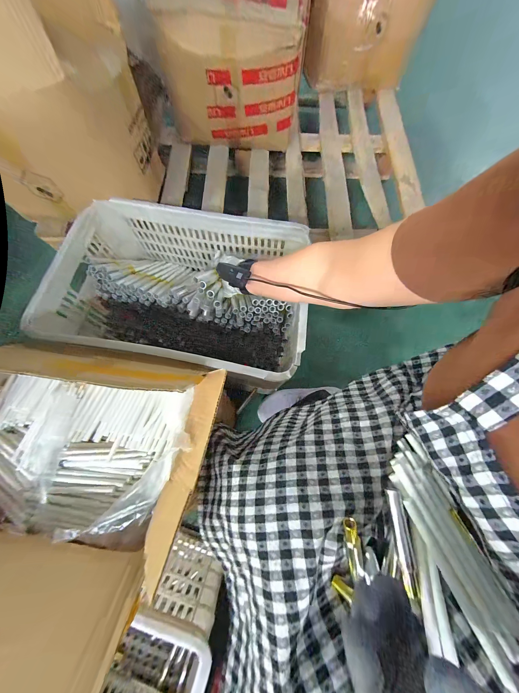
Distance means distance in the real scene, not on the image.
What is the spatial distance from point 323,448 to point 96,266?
1.931 feet

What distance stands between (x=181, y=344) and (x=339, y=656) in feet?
1.870

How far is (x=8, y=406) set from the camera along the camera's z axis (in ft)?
1.527

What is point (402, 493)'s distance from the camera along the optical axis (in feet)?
0.799

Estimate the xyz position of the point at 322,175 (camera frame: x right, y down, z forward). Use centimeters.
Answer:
(24.7, -67.4, 88.7)

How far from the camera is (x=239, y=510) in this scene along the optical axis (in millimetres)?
248

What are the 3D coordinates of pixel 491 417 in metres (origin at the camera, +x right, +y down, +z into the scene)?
(0.165, 0.050, 0.160)

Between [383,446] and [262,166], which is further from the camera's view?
[262,166]

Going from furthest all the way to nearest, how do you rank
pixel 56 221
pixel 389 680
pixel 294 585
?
pixel 56 221, pixel 294 585, pixel 389 680

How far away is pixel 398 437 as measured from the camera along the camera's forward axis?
281mm

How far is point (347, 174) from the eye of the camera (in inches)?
36.14

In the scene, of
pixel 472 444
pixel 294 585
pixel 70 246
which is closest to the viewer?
pixel 472 444

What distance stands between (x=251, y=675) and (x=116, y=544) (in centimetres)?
25.6

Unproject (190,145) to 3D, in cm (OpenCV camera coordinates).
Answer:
(-24.0, -69.9, 78.2)

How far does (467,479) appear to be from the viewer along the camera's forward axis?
171 mm

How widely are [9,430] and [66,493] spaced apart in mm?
204

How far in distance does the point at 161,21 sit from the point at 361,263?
0.743 meters

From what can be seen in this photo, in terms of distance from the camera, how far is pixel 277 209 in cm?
101.0

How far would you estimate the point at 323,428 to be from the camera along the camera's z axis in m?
0.292

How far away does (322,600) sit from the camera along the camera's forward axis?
0.226m

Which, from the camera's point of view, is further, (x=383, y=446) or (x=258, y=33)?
(x=258, y=33)

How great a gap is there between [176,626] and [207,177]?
1208 mm

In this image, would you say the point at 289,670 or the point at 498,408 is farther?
the point at 289,670
